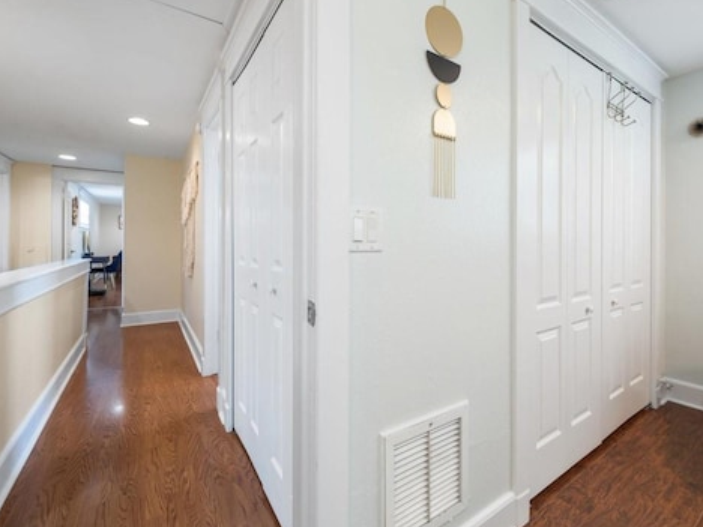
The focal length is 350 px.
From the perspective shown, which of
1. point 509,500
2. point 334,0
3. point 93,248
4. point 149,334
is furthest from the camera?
point 93,248

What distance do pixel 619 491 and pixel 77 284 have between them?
4535mm

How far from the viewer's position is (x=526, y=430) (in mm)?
1431

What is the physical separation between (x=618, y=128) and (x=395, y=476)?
222 cm

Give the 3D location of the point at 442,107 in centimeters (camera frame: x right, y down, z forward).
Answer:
(31, -52, 113)

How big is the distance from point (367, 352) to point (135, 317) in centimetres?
510

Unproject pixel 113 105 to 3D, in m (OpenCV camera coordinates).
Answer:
(-2.04, -1.38, 3.20)

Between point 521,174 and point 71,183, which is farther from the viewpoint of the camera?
point 71,183

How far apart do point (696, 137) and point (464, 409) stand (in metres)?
2.64

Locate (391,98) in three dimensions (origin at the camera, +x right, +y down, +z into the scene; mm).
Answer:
(123, -494, 1032)

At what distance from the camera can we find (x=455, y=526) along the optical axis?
3.99ft

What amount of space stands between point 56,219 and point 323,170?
22.7 feet

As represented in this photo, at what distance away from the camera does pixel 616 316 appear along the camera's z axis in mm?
1981

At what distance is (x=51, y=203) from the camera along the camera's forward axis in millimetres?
5882

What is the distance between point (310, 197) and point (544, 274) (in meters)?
1.15

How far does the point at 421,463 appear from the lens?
1.13m

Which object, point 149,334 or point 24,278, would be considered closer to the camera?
point 24,278

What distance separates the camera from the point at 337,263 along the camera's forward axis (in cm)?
95

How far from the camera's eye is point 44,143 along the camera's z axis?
14.8 feet

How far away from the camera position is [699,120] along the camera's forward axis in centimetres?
222

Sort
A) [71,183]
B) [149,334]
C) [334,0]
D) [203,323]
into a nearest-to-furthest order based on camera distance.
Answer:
[334,0], [203,323], [149,334], [71,183]

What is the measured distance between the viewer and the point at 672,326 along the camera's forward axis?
240cm

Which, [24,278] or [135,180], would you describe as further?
[135,180]
